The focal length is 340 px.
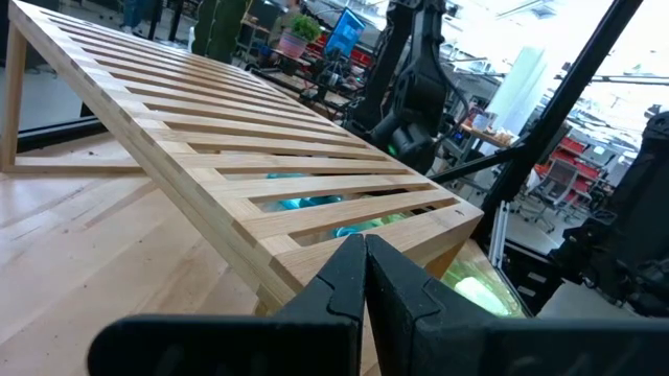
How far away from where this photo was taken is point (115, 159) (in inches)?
18.26

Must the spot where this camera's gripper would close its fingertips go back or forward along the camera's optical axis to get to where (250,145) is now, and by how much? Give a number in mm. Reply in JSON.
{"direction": "forward", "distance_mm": 100}

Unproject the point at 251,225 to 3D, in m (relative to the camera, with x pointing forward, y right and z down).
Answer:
(0.129, -0.032, 0.013)

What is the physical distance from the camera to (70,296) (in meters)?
0.260

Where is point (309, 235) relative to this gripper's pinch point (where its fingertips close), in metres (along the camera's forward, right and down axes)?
(0.042, -0.022, 0.001)

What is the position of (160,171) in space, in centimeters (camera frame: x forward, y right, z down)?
(15.8, -8.2, -0.9)

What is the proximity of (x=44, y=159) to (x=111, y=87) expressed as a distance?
28.6 centimetres

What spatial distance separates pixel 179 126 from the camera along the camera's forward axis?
19.3 cm

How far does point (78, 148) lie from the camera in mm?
448

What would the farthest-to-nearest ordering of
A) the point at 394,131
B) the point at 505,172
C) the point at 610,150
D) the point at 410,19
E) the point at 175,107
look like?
the point at 610,150
the point at 505,172
the point at 410,19
the point at 394,131
the point at 175,107

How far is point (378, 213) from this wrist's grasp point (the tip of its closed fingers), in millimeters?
88

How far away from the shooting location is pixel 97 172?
1.379 ft

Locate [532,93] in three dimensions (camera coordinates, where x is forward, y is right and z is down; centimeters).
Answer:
(458.1, 267.5, -132.7)

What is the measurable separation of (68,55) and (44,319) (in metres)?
0.181

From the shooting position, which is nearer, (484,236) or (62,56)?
(62,56)

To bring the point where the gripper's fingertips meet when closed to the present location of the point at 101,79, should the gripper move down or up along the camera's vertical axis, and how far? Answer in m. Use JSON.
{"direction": "up", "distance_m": 0.085}

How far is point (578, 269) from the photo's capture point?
797mm

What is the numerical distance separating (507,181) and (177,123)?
728 millimetres

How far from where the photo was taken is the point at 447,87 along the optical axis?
21.39 inches

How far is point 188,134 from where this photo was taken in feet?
0.606

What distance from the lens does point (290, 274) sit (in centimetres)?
11.3

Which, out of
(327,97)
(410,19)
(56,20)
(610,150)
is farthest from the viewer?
(610,150)

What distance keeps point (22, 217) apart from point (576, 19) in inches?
224.80

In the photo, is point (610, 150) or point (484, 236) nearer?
point (484, 236)

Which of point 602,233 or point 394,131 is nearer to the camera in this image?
point 394,131

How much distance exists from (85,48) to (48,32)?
24 millimetres
